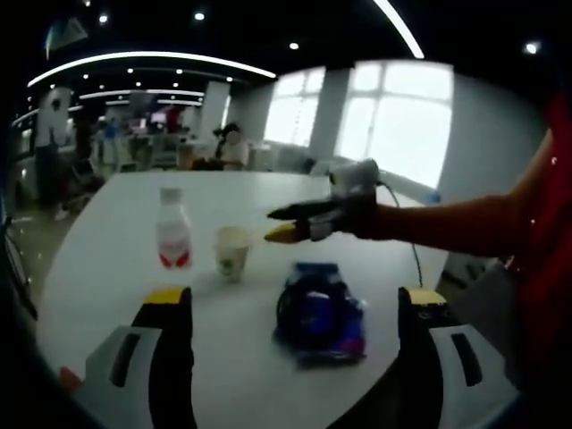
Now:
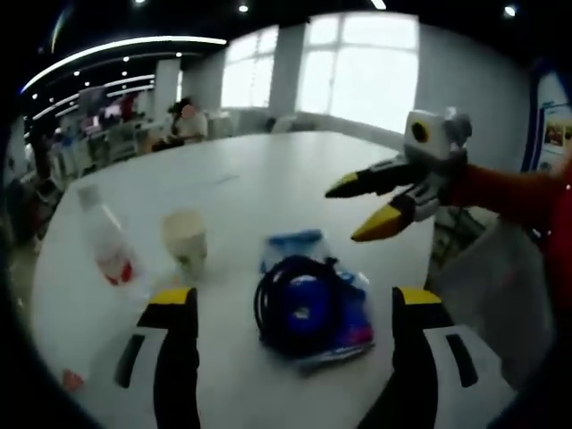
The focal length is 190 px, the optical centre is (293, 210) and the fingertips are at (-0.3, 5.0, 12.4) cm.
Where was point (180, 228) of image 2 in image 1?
[231, 240]
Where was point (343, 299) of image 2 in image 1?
[345, 316]
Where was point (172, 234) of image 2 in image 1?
[223, 242]
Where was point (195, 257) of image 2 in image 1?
[237, 265]
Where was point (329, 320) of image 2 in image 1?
[331, 329]
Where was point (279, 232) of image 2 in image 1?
[305, 260]
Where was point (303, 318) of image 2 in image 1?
[311, 324]
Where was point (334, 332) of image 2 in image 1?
[334, 338]
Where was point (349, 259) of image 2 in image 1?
[357, 289]
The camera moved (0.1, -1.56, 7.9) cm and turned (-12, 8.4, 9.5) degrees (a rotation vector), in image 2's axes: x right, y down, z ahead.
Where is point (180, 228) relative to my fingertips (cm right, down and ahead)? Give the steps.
Same point in image 1: (231, 240)
Lens distortion: too large to triangulate
Depth ≈ 21.7 cm
Right of the camera ≈ -14.8 cm
Down from the camera ≈ 2.4 cm
Offset = (right, down, depth) - fingertips = (-14.8, 2.4, 21.7) - (-0.3, 5.0, 12.4) = (-14.5, -2.6, 9.3) cm
Is that point where the fingertips would close? no
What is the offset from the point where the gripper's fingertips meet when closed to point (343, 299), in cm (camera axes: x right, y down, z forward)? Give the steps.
Same point in image 1: (345, 316)
Lens distortion: too large to triangulate
Depth ≈ 20.6 cm
Right of the camera ≈ 6.0 cm
Down from the camera ≈ 10.9 cm
Offset = (right, down, depth) - fingertips = (6.0, 10.9, 20.6) - (-0.3, 5.0, 12.4) = (6.3, 5.9, 8.2) cm
Is that point where the fingertips would close? no
